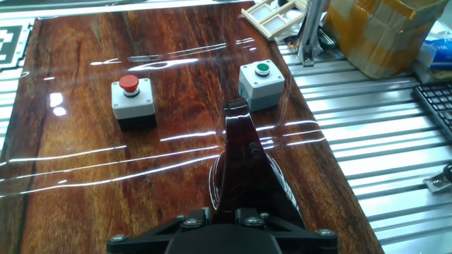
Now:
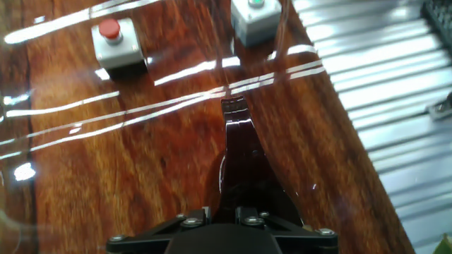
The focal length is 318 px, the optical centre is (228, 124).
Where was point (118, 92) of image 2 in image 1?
[126, 146]
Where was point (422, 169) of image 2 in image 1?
[425, 242]
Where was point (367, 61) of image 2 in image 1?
[364, 134]
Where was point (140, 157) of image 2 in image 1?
[137, 207]
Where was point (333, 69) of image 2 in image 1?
[332, 138]
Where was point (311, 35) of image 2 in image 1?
[311, 107]
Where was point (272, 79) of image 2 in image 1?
[274, 142]
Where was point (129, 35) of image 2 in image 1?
[146, 90]
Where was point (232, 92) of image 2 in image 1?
hidden
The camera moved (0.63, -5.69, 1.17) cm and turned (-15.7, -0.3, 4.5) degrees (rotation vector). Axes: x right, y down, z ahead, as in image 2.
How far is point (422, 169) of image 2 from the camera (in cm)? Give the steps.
Same point in image 1: (425, 242)
Lens distortion: small
Without the rotation = (425, 242) rotated by (15.7, 0.3, -4.5) degrees = (422, 135)
Parallax in y = 135 - 169 = -34 px
Pixels from centre = 135 - 124 = 11 px
Depth = (focal length × move down - pixels from centre × move ahead) / parallax = (318 × (-5.69) - 11 × 1.17) / (-34) = (-1809.42 - 12.87) / (-34) = -1822.29 / (-34) = 53.6 cm
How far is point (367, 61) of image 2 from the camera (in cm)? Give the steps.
Same point in image 1: (364, 134)
Lens distortion: small
Without the rotation = (364, 134) rotated by (15.7, 0.3, -4.5) degrees = (368, 34)
Parallax in y = 34 - 61 = -27 px
Pixels from centre = 34 - 124 = -90 px
Depth = (focal length × move down - pixels from centre × move ahead) / parallax = (318 × (-5.69) - (-90) × 1.17) / (-27) = (-1809.42 - (-105.3)) / (-27) = -1704.12 / (-27) = 63.1 cm
